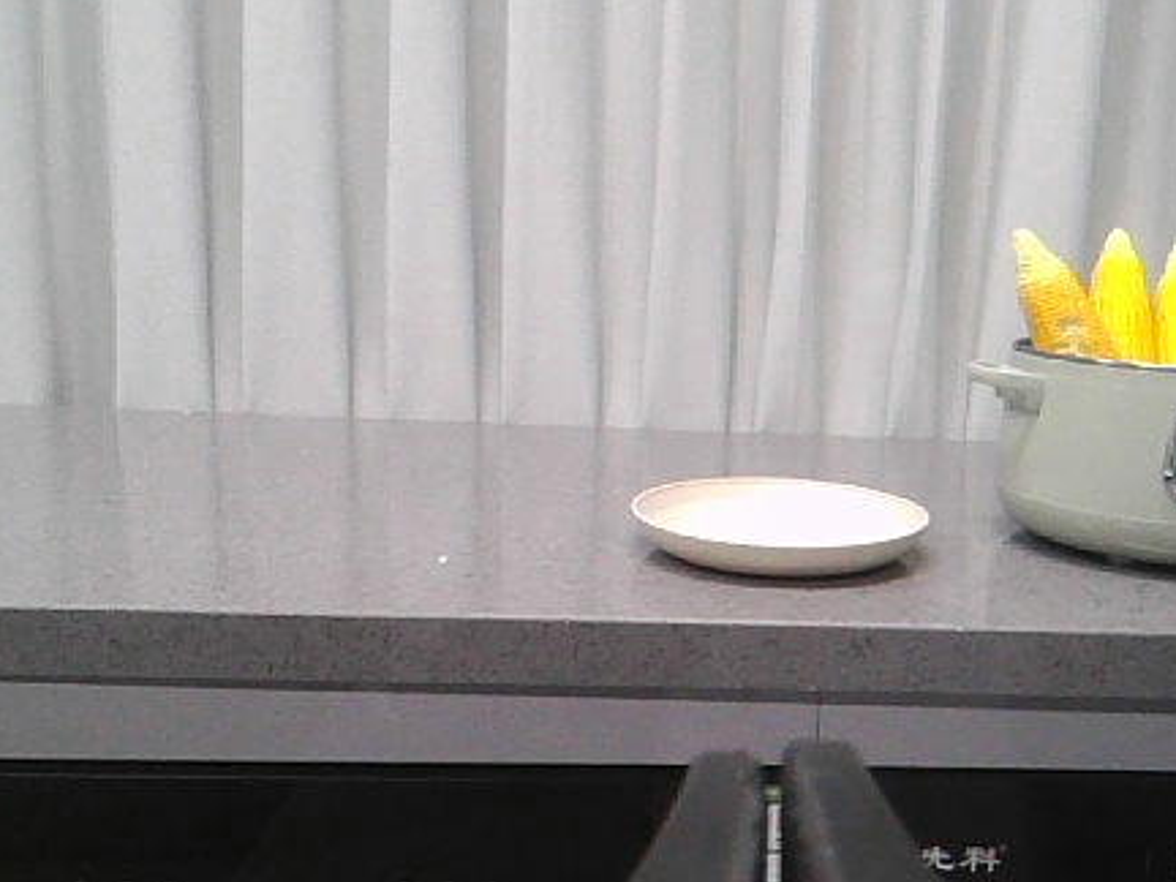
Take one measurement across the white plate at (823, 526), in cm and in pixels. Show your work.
True span ~ 17.5 cm
Edges: (643, 526), (926, 526)
Apparent span = 926 - 643 = 283 px
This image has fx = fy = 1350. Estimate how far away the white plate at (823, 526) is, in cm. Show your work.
Distance from the camera = focal length * true span / apparent span = 1350 * 17.5 / 283 = 83.5 cm
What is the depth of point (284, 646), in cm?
70.5
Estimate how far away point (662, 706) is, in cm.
71.8
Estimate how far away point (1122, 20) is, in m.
1.29
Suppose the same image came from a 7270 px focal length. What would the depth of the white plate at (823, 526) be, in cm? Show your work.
Distance from the camera = focal length * true span / apparent span = 7270 * 17.5 / 283 = 449.6 cm
